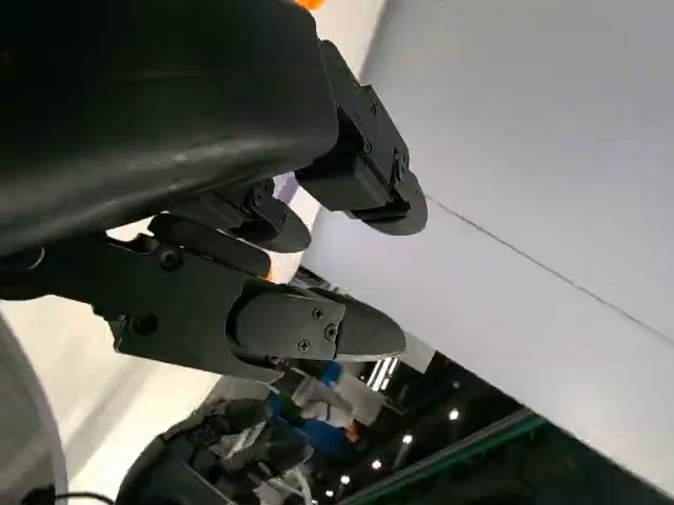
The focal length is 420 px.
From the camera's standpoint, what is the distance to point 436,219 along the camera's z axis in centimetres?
72.6

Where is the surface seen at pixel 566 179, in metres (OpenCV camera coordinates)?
(0.317, -0.107, 0.584)

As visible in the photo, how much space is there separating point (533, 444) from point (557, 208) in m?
2.833

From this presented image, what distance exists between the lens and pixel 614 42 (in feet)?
1.549

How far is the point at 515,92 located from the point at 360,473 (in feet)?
14.414

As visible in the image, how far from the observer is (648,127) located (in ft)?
1.649

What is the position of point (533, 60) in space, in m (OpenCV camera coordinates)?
(0.241, -0.247, 0.520)

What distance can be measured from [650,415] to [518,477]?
101.92 inches

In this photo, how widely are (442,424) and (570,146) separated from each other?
11.503 ft

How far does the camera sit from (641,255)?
0.593 m

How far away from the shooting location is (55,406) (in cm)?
28.4

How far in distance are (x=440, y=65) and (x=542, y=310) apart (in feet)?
1.482

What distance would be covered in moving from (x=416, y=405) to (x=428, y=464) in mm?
490

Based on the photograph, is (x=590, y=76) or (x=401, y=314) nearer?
(x=590, y=76)

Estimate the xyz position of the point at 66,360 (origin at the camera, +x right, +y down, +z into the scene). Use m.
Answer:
(-0.181, 0.070, 0.269)

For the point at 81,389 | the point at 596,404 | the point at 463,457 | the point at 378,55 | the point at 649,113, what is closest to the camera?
the point at 81,389

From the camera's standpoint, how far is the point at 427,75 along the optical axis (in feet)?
1.943

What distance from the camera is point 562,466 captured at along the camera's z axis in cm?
261.0

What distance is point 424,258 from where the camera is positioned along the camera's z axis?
790mm

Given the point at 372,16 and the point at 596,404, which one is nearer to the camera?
the point at 372,16

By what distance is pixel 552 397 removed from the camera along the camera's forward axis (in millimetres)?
840

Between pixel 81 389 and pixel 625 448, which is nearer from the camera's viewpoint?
pixel 81 389

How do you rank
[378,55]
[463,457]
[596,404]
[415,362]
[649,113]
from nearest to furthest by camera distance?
[649,113] < [378,55] < [596,404] < [415,362] < [463,457]
